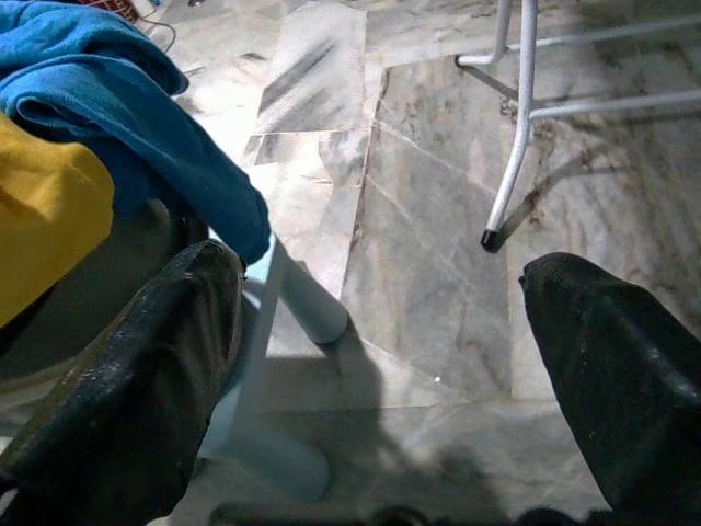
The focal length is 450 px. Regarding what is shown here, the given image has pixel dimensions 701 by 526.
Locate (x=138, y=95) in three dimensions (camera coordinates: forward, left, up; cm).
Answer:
(27.5, 13.4, 10.3)

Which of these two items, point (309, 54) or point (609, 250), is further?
point (309, 54)

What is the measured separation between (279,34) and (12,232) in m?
1.406

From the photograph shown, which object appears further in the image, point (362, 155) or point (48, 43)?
point (362, 155)

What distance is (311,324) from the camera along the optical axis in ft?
2.417

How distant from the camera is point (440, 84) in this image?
1.078 metres

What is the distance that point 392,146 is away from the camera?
3.290 ft

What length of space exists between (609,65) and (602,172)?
1.014 feet

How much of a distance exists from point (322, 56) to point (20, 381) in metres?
1.226

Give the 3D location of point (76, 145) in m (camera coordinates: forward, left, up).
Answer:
(0.226, 0.143, 0.059)

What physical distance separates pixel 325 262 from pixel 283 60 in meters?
0.764

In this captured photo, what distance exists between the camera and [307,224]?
94.2 cm

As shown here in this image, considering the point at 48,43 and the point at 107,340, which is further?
the point at 48,43

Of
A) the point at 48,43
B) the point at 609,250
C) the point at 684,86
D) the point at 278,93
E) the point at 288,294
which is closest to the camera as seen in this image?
the point at 48,43

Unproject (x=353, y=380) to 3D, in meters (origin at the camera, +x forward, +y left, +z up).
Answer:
(0.738, -0.002, -0.204)

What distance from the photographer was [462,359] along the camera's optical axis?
2.342 feet

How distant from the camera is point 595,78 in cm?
95.8

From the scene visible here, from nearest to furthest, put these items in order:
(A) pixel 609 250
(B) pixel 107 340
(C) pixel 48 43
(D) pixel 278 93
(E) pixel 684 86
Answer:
1. (B) pixel 107 340
2. (C) pixel 48 43
3. (A) pixel 609 250
4. (E) pixel 684 86
5. (D) pixel 278 93

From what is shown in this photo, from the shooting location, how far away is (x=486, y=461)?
24.81 inches

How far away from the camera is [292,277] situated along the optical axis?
0.635m

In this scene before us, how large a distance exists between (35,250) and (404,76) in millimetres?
1078

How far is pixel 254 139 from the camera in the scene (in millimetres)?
1145

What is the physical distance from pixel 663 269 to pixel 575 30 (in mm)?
674
